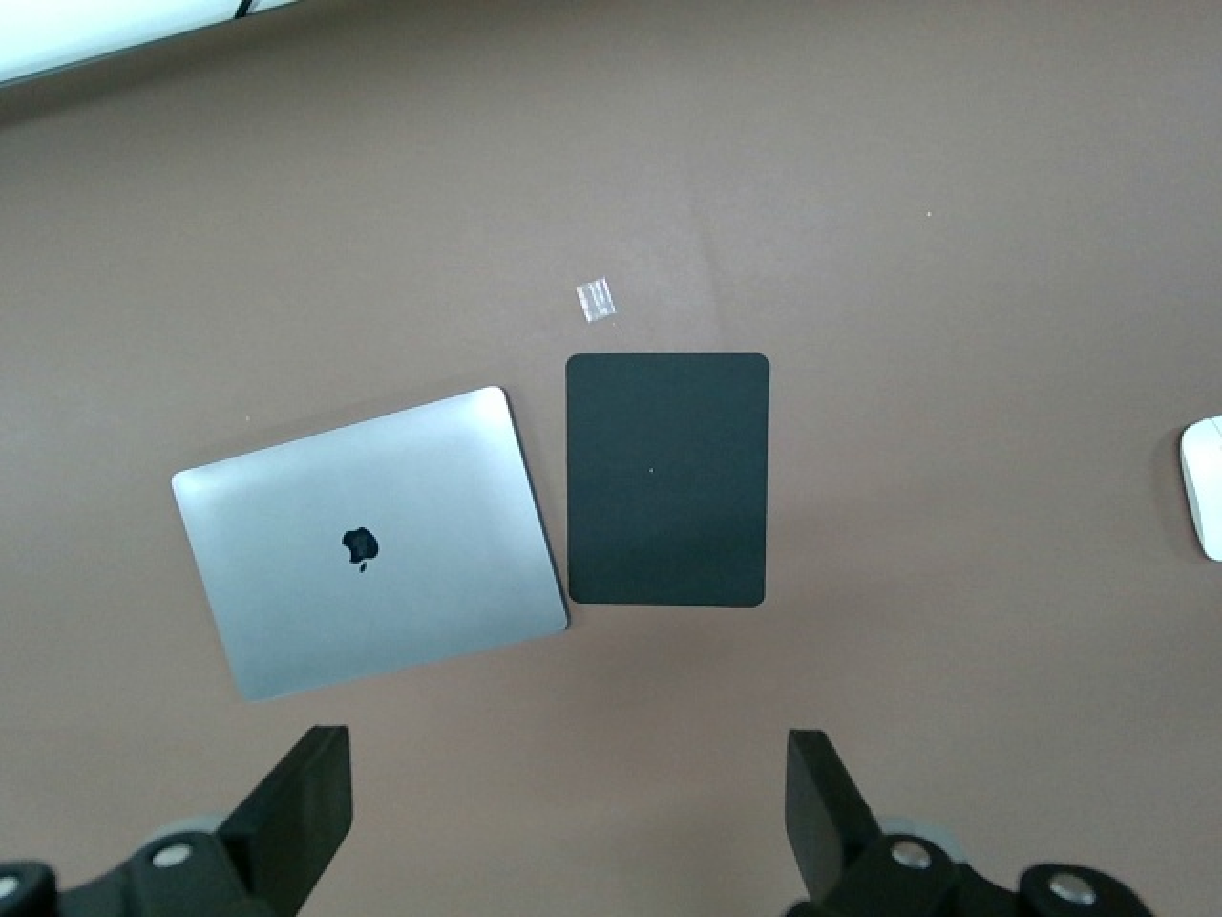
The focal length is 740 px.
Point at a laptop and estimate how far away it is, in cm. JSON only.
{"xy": [375, 545], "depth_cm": 60.6}
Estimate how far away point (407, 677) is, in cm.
63.9
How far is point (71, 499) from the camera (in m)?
0.643
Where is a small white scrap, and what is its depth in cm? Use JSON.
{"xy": [596, 295], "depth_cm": 58.7}
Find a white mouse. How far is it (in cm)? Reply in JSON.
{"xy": [1194, 449], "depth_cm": 56.3}
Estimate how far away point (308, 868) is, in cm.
13.2
